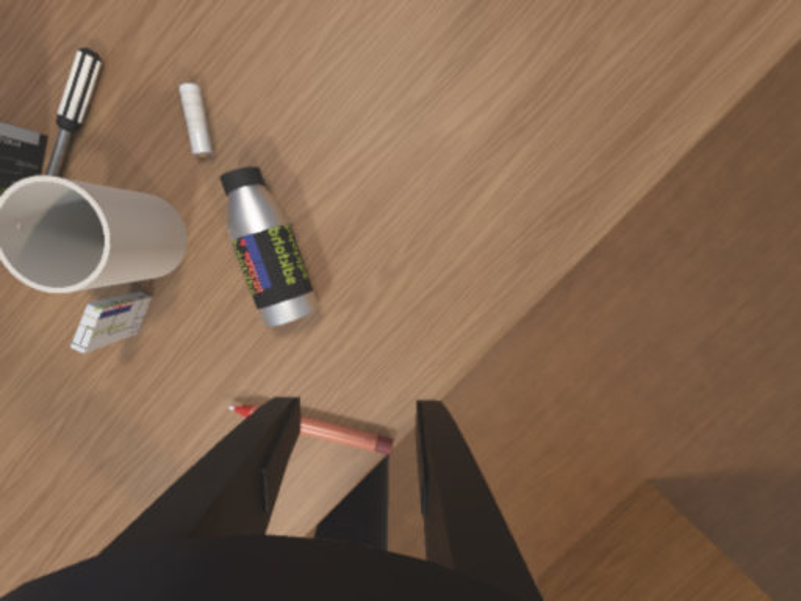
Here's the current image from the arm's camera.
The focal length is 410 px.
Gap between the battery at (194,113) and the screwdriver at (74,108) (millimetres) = 61
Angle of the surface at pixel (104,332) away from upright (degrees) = 0
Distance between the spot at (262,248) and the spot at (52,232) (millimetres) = 141
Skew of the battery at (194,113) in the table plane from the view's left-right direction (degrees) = 82
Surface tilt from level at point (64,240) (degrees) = 90
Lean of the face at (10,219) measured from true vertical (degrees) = 0
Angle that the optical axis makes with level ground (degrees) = 81
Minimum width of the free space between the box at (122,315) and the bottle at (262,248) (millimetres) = 89
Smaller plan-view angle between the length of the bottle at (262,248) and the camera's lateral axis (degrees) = 73
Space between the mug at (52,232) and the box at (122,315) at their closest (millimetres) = 12
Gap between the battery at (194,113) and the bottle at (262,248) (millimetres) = 26
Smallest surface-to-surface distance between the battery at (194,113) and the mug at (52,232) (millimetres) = 44
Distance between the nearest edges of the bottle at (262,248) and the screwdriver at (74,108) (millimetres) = 120
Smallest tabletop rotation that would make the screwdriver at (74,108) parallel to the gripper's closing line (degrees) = 67
